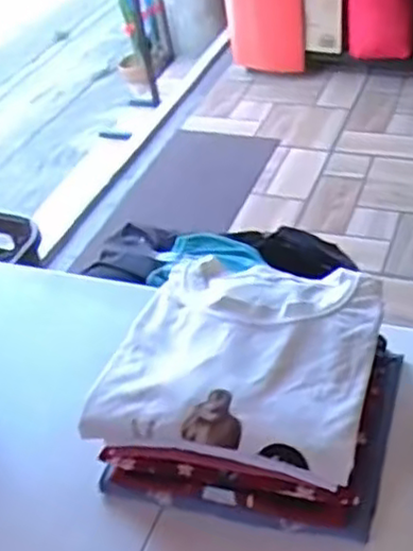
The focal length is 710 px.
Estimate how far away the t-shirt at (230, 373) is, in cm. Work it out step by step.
Edges: (90, 390), (357, 443)
Physical span ≈ 24.5 cm
Span in pixels = √((357 - 90)² + (443 - 390)²) = 272 px
Distance = focal length · physical span / span in pixels = 710 · 24.5 / 272 = 64.0 cm
